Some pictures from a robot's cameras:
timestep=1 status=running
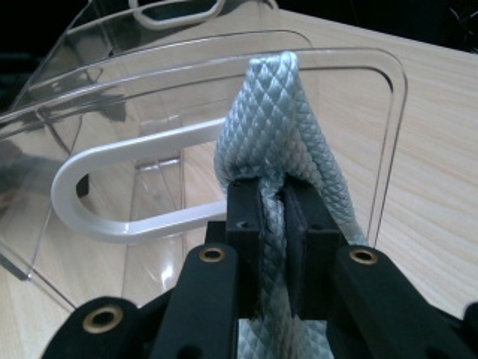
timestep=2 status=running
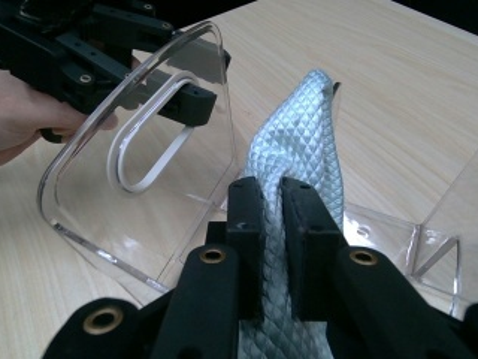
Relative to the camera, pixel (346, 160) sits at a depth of 30.2 cm.
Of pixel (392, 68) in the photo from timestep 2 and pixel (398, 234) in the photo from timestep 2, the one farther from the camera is pixel (392, 68) in the photo from timestep 2.
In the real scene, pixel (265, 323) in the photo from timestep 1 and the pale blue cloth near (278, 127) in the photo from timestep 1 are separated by 5.1 cm, point to point.
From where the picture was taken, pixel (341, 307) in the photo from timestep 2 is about 6.6 cm away.
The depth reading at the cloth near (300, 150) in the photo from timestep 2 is 11.0 cm.
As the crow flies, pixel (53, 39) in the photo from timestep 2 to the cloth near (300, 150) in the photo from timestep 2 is 14.9 cm.
